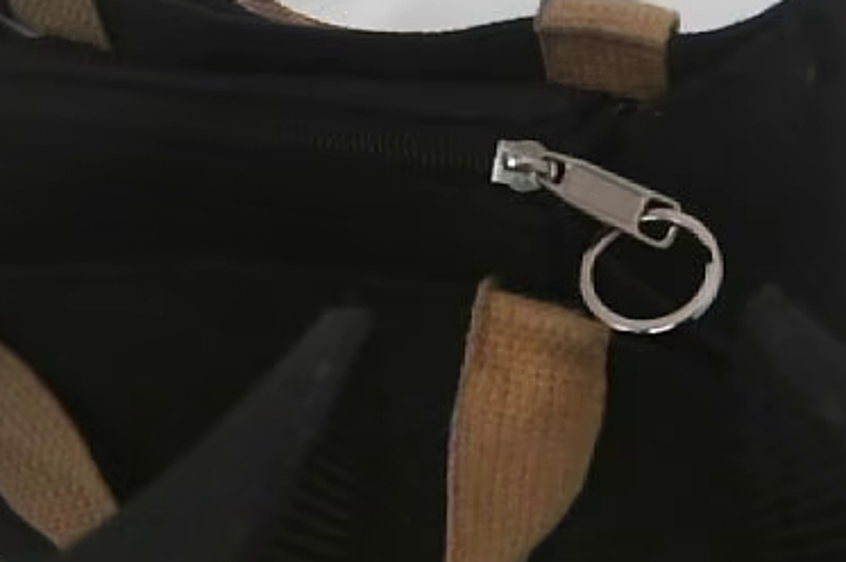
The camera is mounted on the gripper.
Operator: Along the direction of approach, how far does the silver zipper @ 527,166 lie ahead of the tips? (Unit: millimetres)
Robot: 70
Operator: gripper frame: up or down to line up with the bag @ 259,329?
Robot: down
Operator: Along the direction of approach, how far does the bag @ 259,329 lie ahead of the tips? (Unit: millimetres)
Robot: 77
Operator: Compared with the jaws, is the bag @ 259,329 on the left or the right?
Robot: left
